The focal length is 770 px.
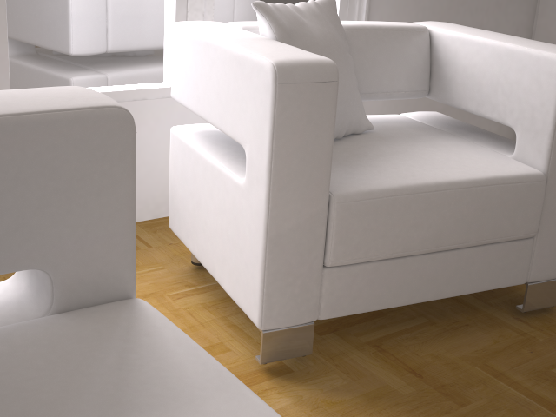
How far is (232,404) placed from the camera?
1.04 meters

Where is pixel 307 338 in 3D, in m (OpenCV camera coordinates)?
(0.08, 0.35, 2.11)

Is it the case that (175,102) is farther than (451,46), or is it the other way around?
(175,102)

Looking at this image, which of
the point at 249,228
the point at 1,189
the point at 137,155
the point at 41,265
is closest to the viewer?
the point at 1,189

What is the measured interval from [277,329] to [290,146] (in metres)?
0.51

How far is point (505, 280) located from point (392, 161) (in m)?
0.51

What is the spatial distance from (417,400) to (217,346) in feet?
1.87

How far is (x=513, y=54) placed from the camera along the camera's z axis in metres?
2.36

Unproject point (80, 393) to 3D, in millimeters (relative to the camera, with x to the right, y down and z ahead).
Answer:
(-266, 248, 1042)

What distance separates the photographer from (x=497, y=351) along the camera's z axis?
227 cm

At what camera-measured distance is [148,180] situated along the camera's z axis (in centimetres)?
302

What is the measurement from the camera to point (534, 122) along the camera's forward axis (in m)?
2.31

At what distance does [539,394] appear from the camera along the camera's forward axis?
81.6 inches

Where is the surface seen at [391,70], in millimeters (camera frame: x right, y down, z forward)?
(391, -475, 2650)

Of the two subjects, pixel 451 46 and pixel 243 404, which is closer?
pixel 243 404

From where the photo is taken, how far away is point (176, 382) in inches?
42.6

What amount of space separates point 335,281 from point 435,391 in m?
0.39

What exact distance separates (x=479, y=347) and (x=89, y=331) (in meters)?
1.41

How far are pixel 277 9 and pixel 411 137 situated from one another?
638 millimetres

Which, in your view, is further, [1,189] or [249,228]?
[249,228]

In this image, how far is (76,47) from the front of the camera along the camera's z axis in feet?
8.95

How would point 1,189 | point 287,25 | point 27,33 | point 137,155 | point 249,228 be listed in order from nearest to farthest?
point 1,189, point 249,228, point 287,25, point 27,33, point 137,155

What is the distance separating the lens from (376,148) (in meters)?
2.38
